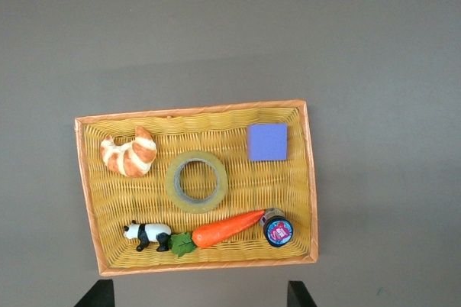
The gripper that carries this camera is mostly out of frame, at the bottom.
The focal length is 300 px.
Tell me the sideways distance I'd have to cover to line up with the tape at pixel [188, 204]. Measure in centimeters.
4.4 cm left
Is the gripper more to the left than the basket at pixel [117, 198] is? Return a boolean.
false
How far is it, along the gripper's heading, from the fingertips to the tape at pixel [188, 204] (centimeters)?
36.0 cm
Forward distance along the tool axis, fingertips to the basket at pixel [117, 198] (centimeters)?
40.7 cm
